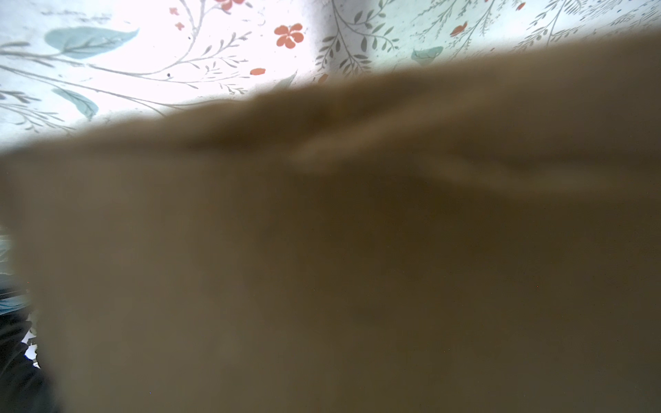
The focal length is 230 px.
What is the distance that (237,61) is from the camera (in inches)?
5.13

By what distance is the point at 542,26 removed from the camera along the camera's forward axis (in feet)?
0.687

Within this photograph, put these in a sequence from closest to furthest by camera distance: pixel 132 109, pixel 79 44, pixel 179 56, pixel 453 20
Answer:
pixel 79 44, pixel 179 56, pixel 132 109, pixel 453 20

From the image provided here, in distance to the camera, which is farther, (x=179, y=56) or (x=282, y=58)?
(x=282, y=58)

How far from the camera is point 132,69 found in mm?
113

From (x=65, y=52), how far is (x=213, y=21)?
0.061 meters

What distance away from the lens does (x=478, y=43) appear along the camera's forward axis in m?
0.199

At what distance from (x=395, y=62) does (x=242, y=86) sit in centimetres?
11.8

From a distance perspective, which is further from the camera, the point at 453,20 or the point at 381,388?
the point at 453,20

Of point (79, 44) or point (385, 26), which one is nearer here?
point (79, 44)

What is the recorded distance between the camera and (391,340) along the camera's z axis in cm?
7.8

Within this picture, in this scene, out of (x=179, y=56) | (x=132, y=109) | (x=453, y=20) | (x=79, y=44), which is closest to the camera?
(x=79, y=44)

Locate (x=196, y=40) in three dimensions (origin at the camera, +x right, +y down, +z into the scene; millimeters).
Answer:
(-64, -74, 111)

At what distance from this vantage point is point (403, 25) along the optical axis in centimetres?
14.8

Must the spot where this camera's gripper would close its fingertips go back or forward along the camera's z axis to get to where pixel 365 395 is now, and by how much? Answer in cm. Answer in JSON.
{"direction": "back", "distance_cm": 2.2}

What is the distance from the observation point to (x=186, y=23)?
10.2 centimetres

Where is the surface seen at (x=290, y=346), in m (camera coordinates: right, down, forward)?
(-0.014, 0.045, 0.080)

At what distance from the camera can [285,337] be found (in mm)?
82

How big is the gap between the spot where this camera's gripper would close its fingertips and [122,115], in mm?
167

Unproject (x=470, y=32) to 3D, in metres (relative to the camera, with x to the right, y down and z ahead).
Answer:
(0.108, -0.126, 0.179)

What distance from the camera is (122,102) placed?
0.130m

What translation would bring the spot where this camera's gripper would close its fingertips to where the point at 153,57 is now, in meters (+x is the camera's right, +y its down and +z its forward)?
(-0.085, -0.118, 0.018)

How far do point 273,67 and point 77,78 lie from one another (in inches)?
3.69

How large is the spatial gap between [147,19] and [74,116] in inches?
3.07

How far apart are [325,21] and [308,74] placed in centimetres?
4.0

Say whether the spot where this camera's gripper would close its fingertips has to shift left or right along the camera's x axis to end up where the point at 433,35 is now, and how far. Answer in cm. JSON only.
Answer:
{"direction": "right", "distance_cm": 7.5}

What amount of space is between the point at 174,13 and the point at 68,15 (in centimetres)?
3.4
